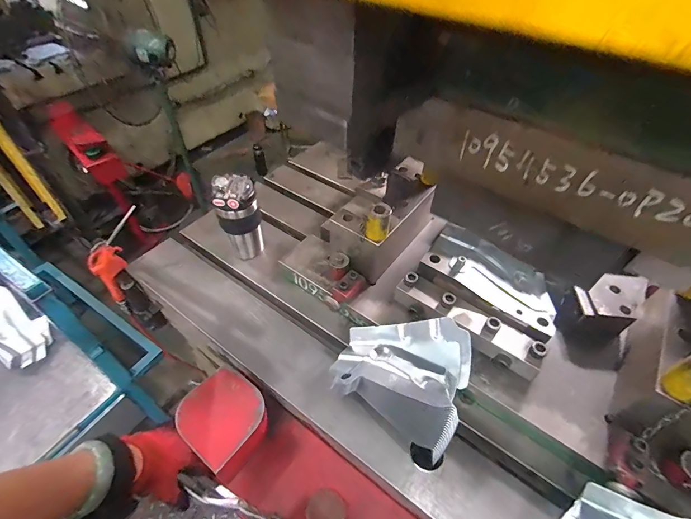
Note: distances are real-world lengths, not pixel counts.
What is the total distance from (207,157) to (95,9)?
3.333 ft

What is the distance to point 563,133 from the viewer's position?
32.6 cm

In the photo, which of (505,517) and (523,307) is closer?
(505,517)

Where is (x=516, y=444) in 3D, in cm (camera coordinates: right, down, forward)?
(26.5, 28.7, 54.7)

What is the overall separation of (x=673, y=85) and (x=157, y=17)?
6.411 ft

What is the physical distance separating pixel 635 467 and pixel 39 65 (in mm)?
2028

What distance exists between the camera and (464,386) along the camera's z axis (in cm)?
55.5

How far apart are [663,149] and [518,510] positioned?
47.7 centimetres

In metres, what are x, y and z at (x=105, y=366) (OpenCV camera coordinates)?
(-0.648, 0.287, 0.951)

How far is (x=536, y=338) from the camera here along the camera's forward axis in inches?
22.09

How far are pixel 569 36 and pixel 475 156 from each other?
25.3cm

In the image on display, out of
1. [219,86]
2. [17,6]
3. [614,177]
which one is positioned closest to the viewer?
[614,177]

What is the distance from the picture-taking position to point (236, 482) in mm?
544

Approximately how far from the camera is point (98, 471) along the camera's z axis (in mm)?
391

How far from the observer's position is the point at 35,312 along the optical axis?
3.091 feet

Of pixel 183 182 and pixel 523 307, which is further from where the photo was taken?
pixel 183 182

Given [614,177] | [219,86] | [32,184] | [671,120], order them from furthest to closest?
[219,86], [32,184], [614,177], [671,120]

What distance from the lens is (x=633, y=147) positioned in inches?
11.93

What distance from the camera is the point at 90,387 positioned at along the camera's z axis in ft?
3.003

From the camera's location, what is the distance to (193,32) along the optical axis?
5.771 feet

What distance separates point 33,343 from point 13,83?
1.023 meters

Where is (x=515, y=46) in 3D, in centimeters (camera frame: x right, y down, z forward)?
(14.5, -18.3, 30.2)
